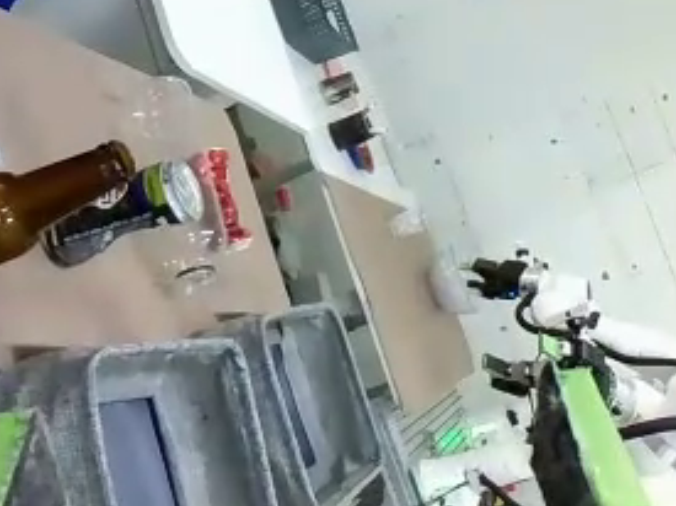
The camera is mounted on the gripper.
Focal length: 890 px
[request] Need depth of the spot at pixel column 406, row 350 from the camera.
[reply] About 222 centimetres.
[request] distance from camera to the spot at pixel column 229, row 408?
[reply] About 79 centimetres.
[request] i need the depth for the spot at pixel column 379, row 212
[reply] About 245 centimetres.
[request] Compute the depth of the spot at pixel column 392, row 492 in camera coordinates.
[reply] About 202 centimetres.
